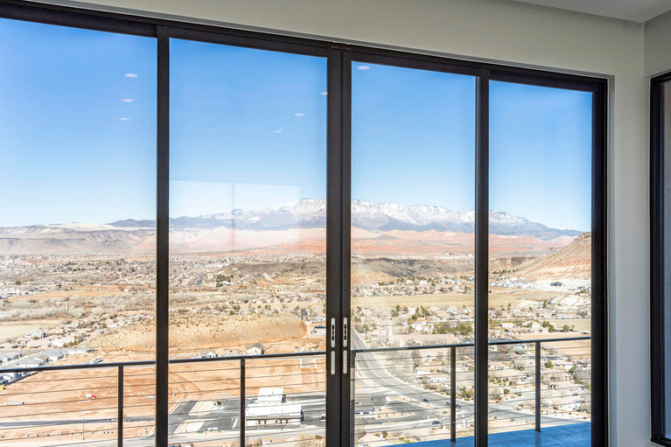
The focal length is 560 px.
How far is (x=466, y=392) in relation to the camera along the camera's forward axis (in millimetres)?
3350

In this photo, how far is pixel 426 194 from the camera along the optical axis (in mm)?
3328

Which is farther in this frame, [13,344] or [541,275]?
[541,275]

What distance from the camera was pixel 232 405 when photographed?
116 inches

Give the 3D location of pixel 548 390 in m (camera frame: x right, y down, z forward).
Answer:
(1.39, 1.09, 3.54)

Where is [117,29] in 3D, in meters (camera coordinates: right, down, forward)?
(-1.08, -0.97, 2.92)

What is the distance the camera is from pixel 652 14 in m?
3.49

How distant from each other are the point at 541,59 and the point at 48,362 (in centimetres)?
331

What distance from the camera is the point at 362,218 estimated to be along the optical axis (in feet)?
10.5

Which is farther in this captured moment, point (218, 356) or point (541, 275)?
point (541, 275)

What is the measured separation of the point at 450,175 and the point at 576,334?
1411mm

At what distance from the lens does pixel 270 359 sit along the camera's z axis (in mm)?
3020

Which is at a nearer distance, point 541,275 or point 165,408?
point 165,408

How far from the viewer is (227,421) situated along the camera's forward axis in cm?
293

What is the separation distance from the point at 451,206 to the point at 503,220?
394 mm

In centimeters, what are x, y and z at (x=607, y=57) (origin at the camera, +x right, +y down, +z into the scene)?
(182, -111, 372)

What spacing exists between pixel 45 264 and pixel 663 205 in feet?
12.2

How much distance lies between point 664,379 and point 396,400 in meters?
1.87

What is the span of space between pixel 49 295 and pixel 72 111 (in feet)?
2.96

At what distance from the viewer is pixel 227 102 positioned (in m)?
3.02

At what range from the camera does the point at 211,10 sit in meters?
2.94
